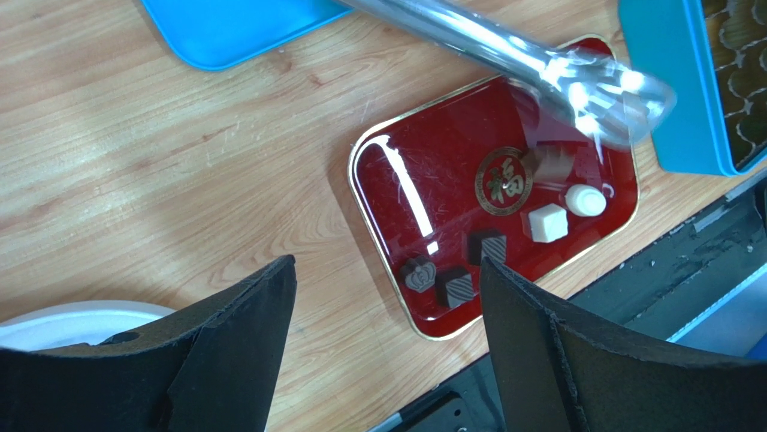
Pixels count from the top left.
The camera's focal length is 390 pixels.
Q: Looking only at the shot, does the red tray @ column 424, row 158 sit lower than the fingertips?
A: no
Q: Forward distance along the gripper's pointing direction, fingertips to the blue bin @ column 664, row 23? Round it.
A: approximately 9 inches
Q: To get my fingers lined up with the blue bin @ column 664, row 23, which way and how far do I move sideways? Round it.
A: 8 inches to the right
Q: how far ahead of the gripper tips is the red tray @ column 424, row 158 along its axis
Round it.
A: approximately 5 inches
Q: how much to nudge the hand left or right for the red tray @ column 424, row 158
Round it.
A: 1 inch to the right
